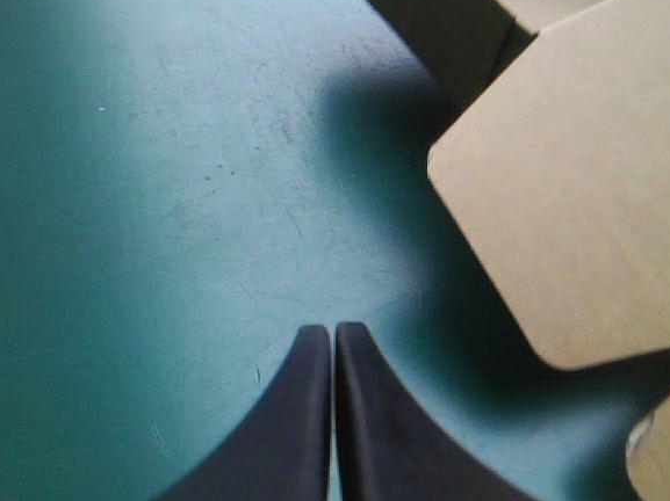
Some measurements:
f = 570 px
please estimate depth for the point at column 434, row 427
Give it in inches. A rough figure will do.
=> 3
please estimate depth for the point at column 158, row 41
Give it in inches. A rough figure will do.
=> 18
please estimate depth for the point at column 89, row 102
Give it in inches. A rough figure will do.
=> 16
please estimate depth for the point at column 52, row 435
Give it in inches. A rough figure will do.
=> 11
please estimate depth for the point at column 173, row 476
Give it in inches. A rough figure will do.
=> 11
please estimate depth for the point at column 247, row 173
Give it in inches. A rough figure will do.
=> 15
